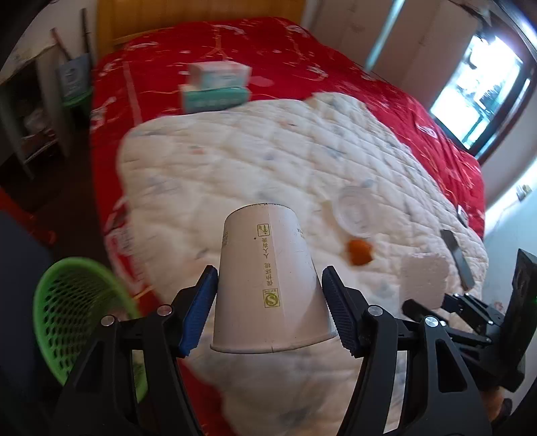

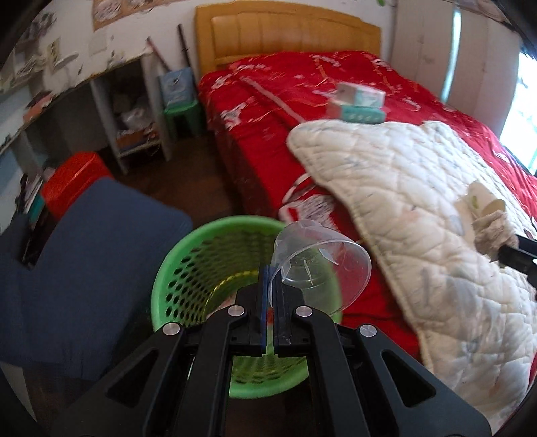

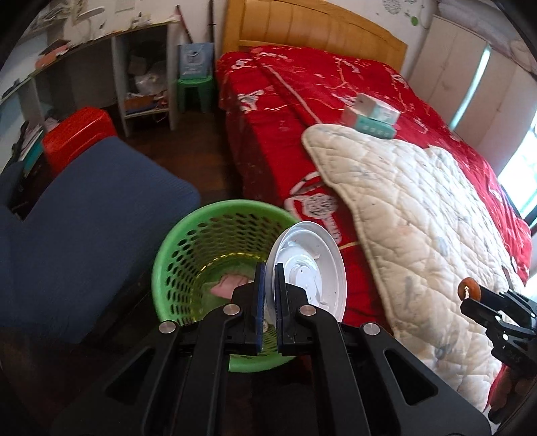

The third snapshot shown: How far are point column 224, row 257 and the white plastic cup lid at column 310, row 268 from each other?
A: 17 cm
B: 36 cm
B

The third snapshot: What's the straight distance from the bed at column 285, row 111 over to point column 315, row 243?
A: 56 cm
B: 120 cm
A

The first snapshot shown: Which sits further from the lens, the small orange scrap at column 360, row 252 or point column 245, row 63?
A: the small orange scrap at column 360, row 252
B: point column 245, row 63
B

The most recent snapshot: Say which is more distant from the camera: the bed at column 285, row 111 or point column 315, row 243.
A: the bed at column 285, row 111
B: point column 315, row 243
A

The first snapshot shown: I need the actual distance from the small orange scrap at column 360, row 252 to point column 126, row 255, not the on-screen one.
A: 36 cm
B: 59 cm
A

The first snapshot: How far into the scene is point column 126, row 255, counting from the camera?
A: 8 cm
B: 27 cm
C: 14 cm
B

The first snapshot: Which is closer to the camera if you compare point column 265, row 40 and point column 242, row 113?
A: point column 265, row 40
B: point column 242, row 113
B

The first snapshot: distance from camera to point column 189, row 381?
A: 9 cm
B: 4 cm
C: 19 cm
C

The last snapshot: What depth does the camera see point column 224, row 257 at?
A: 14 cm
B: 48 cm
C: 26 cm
B

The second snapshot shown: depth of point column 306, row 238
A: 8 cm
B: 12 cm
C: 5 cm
B

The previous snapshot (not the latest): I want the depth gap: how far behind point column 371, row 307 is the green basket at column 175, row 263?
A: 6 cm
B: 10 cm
A

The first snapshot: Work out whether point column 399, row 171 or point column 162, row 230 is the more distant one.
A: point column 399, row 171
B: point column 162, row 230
A

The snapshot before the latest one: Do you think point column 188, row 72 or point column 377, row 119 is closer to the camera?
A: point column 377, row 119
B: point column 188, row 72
A

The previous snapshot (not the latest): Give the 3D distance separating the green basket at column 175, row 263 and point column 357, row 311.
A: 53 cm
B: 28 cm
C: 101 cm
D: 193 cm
B

